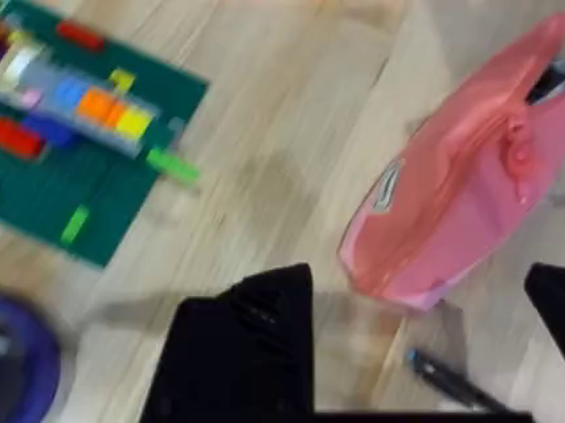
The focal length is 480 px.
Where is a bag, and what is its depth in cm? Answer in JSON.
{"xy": [454, 196], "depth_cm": 27.3}
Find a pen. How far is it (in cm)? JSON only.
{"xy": [449, 382], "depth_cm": 32.9}
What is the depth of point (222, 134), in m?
0.358
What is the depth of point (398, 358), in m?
0.338
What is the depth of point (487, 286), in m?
0.355
